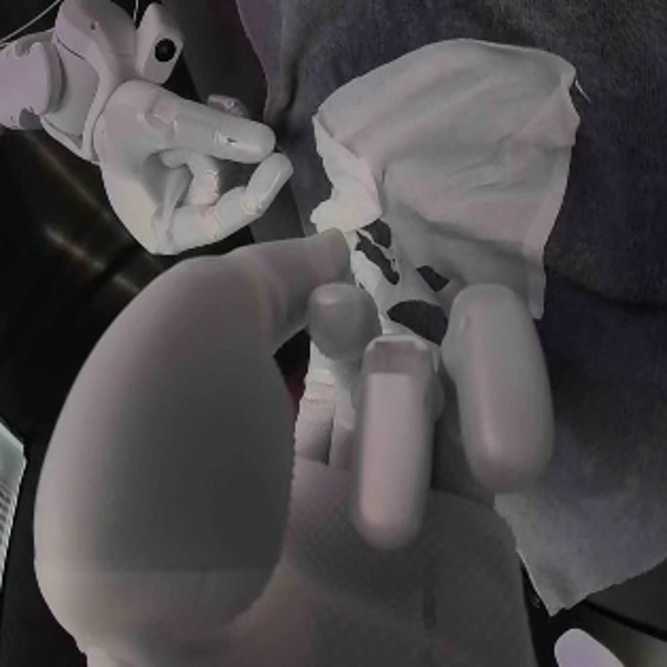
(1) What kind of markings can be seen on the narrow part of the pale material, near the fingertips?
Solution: Dark, irregular patches
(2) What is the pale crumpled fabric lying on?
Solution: A dark, fuzzy cloth
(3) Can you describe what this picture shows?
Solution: A close robotic hand reaches over a pale, crumpled piece of fabric lying on a dark fuzzy cloth, with another robotic hand at the upper left.
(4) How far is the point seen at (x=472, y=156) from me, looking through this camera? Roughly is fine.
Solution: 91 millimetres
